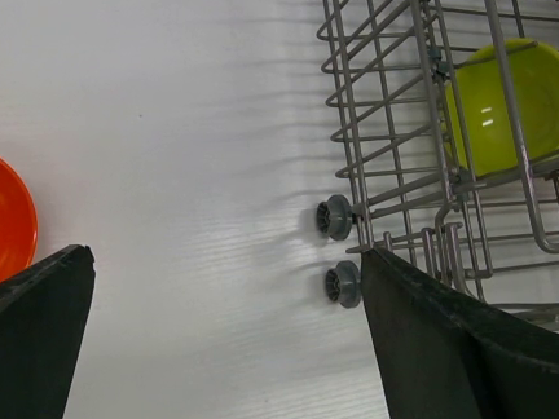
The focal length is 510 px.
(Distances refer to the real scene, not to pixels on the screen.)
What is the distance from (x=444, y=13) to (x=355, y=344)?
315 mm

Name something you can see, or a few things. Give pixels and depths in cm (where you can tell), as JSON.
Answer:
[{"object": "lime bowl", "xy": [545, 104], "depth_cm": 39.0}, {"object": "rack", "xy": [399, 76]}]

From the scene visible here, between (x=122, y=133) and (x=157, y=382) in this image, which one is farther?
(x=122, y=133)

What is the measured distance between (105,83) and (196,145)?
8.3 cm

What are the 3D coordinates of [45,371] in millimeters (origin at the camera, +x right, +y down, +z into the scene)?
(-53, 37, 112)

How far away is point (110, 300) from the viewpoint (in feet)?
1.134

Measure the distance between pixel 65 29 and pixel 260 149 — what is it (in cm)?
17.6

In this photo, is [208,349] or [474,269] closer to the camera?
[208,349]

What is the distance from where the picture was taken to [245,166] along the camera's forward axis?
40.2 cm

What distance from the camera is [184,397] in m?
0.351

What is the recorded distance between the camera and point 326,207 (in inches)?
15.64

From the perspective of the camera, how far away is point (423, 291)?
0.107 metres

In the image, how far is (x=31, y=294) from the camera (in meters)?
0.105

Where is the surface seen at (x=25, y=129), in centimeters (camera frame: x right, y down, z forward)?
(-18.1, -5.7, 34.7)

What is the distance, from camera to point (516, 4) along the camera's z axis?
0.494 metres

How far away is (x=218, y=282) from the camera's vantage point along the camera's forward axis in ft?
1.232

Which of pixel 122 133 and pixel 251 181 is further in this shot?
pixel 251 181

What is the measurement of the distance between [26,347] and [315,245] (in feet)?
1.043
